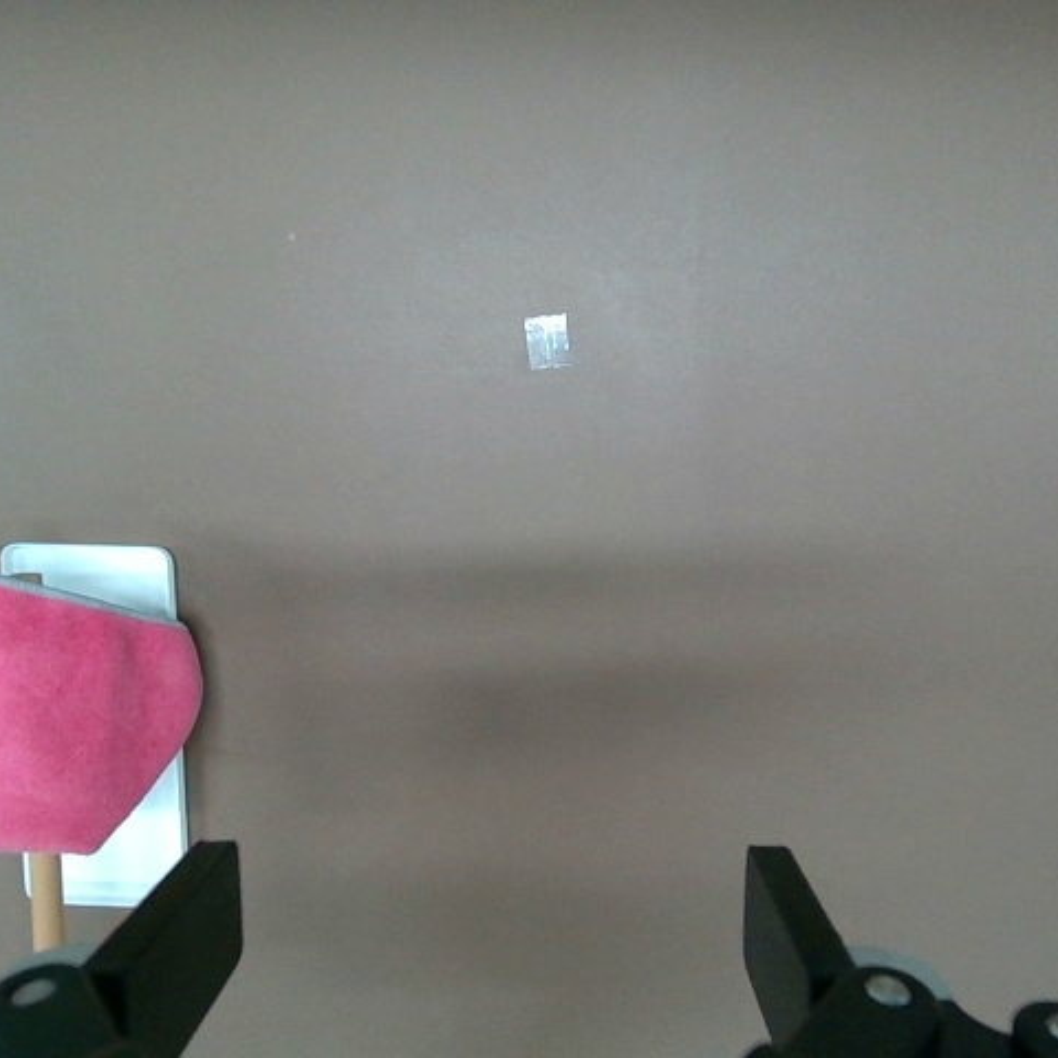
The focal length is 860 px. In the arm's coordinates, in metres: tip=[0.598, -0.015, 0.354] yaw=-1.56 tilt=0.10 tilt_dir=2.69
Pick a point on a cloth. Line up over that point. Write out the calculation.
Cloth: at (27, 717)
Going straight down, the gripper lands at: (560, 536)
Error right in the image ~ -0.264 m
Error up in the image ~ -0.067 m
Image right, in the arm's axes = (cos(yaw), sin(yaw)) = (cos(-1.56), sin(-1.56)) = (0.011, -1.000)
Image up, in the arm's axes = (-sin(yaw), cos(yaw)) = (1.000, 0.011)
Move = error right * image right + error up * image up = -0.264 * (0.011, -1.000) + (-0.067) * (1.000, 0.011) = (-0.070, 0.263) m
Target = tip + move = (0.598, -0.015) + (-0.070, 0.263) = (0.528, 0.248) m
Length of the move = sqrt((-0.070)**2 + 0.263**2) = 0.272 m
Lined up before the move (within 0.02 m)? 0.272 >= 0.02, so no
